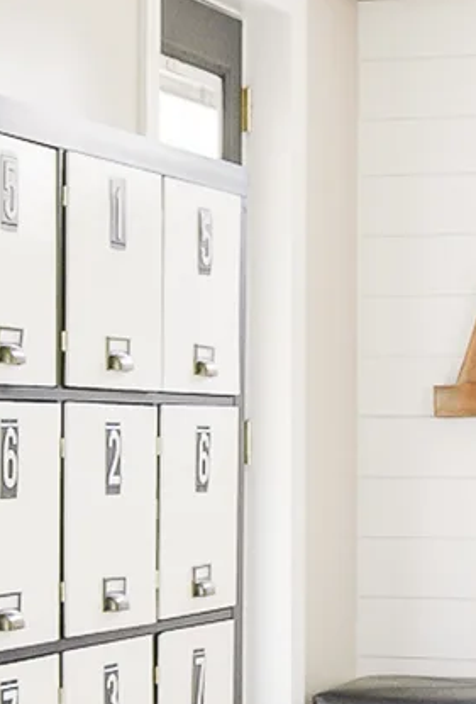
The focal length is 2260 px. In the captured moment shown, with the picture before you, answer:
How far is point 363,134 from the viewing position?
651cm

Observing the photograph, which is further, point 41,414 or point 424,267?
point 424,267

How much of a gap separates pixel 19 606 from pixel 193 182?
0.99 m

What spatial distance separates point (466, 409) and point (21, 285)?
3123 mm

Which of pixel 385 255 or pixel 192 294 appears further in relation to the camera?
pixel 385 255

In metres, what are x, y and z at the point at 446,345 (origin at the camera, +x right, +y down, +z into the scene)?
(0.59, -0.02, 6.42)

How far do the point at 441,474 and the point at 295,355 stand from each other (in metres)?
0.71

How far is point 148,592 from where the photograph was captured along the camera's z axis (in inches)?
149

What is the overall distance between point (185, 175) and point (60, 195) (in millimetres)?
501

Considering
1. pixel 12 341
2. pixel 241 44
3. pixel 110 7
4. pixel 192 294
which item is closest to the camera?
pixel 12 341

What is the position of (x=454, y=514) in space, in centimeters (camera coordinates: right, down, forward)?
(61, 46, 637)

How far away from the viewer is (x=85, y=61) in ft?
15.6

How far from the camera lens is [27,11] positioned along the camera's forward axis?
4.50 meters

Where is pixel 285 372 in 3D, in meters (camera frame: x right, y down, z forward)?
(0.12, 0.05, 5.93)

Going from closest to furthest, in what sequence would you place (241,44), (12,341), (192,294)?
(12,341) < (192,294) < (241,44)

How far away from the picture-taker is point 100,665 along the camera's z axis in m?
3.61

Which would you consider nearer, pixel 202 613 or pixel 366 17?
pixel 202 613

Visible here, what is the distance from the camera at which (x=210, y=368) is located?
4066 millimetres

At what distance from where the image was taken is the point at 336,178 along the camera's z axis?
20.8 feet

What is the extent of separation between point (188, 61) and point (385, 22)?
1.04m

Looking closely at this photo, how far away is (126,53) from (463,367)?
5.86 ft

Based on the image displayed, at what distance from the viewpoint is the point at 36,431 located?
11.1ft

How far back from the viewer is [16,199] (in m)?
3.37
